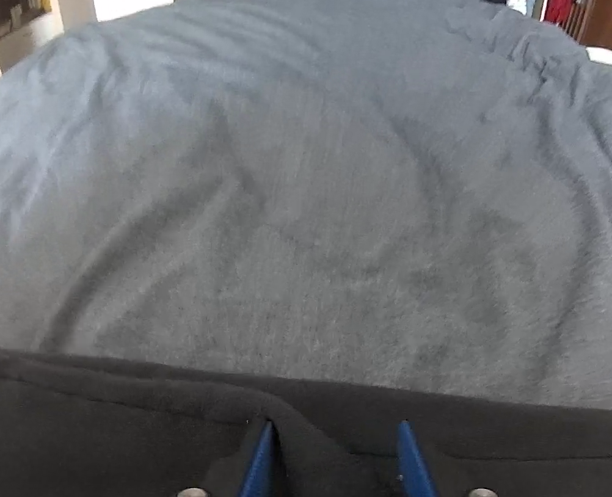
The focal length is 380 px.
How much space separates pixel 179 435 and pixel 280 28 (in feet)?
1.978

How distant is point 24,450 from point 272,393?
0.392 ft

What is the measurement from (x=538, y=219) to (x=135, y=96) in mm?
406

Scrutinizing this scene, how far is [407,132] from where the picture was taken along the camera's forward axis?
0.290 meters

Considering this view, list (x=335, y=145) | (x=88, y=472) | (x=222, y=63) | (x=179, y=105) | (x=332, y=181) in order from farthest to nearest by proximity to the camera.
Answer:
(x=222, y=63)
(x=179, y=105)
(x=335, y=145)
(x=332, y=181)
(x=88, y=472)

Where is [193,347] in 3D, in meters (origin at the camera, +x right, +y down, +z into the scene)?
(-0.051, 0.042, 0.160)

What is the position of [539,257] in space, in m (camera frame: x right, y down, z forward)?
(0.132, 0.000, 0.187)

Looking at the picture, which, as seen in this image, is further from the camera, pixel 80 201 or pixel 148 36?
pixel 148 36

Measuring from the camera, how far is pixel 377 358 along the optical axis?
0.502 feet

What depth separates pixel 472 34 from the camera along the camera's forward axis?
56.0 cm

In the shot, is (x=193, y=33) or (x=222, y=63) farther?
(x=193, y=33)

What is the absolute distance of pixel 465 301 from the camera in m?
0.171

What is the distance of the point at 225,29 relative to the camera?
0.559 m

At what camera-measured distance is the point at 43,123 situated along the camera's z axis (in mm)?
371

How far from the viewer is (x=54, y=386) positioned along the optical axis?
133mm

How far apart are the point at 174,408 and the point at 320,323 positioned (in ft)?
0.242

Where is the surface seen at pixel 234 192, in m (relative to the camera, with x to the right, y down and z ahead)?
(-0.045, -0.036, 0.235)

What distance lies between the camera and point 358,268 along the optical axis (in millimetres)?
189

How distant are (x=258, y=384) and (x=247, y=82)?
0.333 m

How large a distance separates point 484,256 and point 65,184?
308 mm

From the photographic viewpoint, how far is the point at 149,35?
609mm

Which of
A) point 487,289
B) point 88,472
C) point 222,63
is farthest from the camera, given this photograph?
point 222,63

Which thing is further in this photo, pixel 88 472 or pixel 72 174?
pixel 72 174
